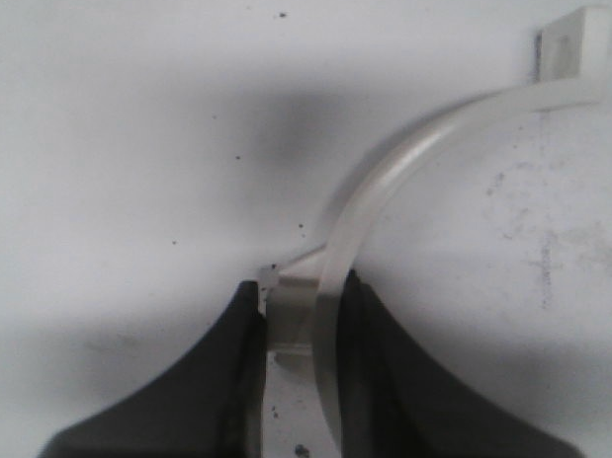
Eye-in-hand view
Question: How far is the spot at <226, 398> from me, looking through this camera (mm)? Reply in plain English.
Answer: 71 millimetres, roughly.

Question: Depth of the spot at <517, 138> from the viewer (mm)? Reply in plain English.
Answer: I'd say 130 millimetres.

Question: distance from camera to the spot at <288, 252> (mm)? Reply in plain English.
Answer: Around 134 millimetres.

